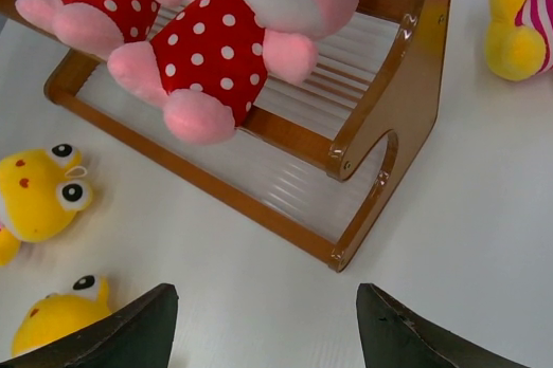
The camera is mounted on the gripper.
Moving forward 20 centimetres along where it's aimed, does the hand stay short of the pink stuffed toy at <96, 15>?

yep

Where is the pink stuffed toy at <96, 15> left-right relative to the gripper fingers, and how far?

left: 12.8 centimetres

